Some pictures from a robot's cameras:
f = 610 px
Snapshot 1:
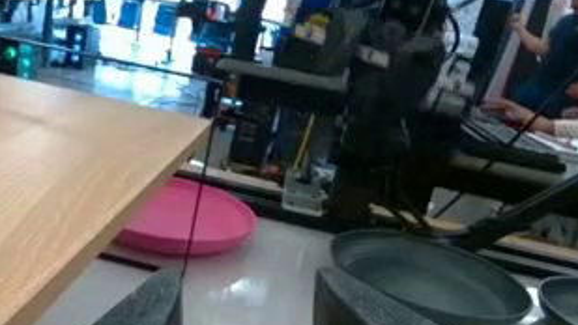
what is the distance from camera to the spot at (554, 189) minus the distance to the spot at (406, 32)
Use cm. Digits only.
16.1

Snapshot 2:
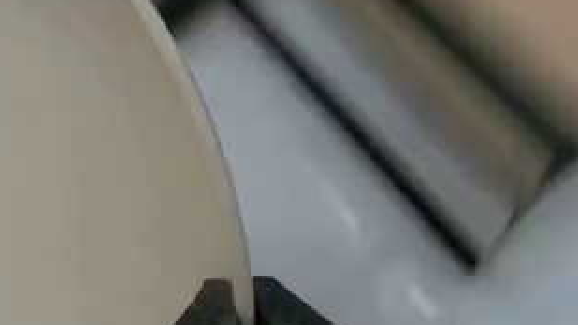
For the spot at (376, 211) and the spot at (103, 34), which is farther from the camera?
spot at (376, 211)

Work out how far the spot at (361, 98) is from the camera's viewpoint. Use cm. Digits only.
34.5

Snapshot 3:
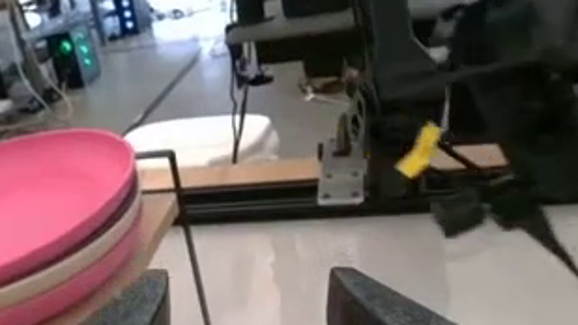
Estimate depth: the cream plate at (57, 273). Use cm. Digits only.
28.7

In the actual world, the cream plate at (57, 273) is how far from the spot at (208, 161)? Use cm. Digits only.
115.5

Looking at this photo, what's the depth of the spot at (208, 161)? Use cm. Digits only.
143.8

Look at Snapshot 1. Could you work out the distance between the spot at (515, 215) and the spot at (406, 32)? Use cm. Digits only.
28.9

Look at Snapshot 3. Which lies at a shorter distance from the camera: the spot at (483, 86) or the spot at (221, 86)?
spot at (483, 86)

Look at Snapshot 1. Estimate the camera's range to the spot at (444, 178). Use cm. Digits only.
108.3

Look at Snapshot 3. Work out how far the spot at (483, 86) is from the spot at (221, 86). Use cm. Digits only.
352.7

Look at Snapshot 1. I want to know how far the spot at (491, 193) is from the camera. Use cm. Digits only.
107.8

